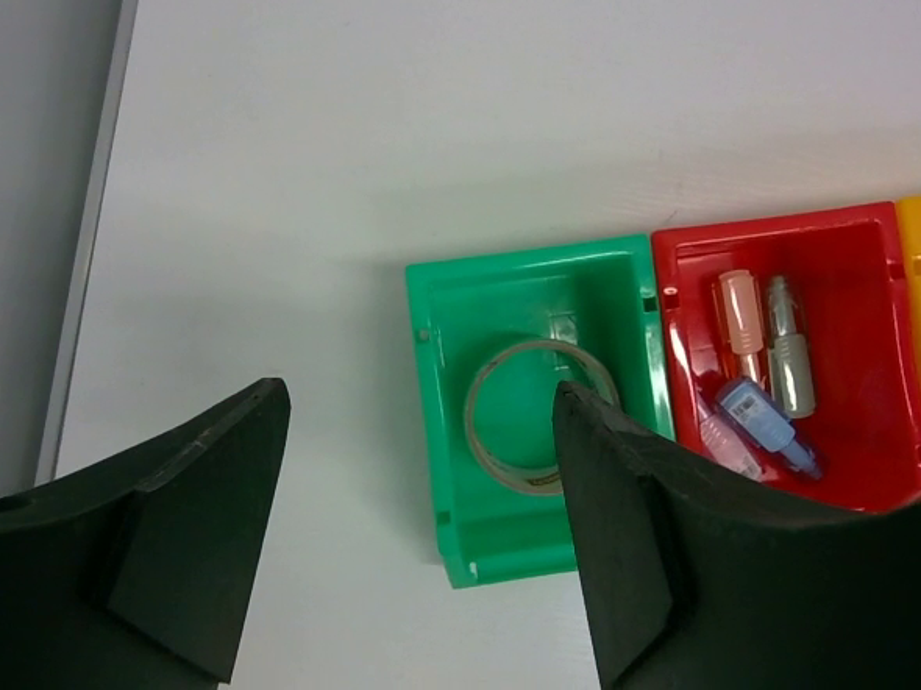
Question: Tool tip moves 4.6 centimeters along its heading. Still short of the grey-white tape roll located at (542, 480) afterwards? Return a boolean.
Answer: true

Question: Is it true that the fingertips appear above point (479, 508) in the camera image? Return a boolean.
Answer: True.

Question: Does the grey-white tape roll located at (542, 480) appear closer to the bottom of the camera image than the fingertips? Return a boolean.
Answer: True.

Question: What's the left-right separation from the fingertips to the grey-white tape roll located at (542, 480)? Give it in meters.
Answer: From here, 0.062 meters right.

